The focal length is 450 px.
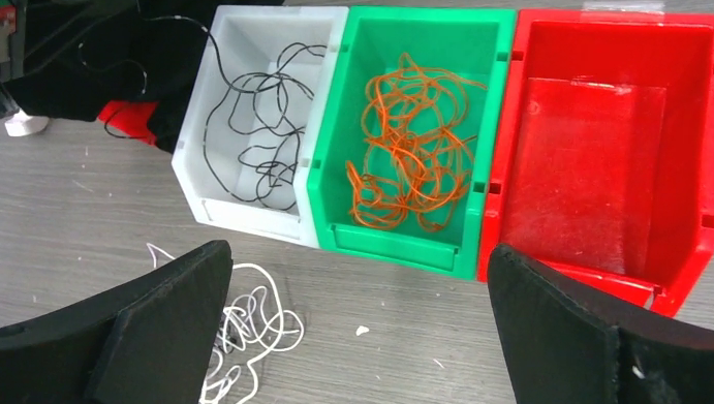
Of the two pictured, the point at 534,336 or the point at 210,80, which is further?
the point at 210,80

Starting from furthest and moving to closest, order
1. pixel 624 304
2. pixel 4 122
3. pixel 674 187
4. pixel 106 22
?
pixel 4 122
pixel 106 22
pixel 674 187
pixel 624 304

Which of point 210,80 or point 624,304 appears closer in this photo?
point 624,304

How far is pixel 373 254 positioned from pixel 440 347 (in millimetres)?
88

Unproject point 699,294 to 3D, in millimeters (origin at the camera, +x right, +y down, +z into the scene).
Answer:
(229, 62, 293)

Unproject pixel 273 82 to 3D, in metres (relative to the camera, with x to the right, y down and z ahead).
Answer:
(-0.081, -0.116, 0.432)

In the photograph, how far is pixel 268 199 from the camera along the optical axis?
0.408 meters

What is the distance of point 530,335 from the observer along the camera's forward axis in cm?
11.1

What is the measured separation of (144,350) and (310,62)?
1.171 feet

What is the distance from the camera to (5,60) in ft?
0.643

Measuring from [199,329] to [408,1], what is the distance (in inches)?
14.56

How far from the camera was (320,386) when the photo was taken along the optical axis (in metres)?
0.362

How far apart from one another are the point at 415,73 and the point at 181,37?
0.233 metres

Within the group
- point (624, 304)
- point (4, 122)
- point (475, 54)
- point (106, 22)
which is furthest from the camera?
point (4, 122)

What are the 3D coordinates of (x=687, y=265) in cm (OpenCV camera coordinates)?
(18.1, 3.4, 23.9)

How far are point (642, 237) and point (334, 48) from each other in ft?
0.848

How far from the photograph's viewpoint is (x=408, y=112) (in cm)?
37.4

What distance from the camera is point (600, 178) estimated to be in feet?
1.063

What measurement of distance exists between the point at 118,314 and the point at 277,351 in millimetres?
313

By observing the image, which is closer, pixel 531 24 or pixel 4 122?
pixel 531 24

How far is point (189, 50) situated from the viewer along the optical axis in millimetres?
429

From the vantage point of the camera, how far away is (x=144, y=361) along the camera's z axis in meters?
0.094

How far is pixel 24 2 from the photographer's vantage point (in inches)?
7.50
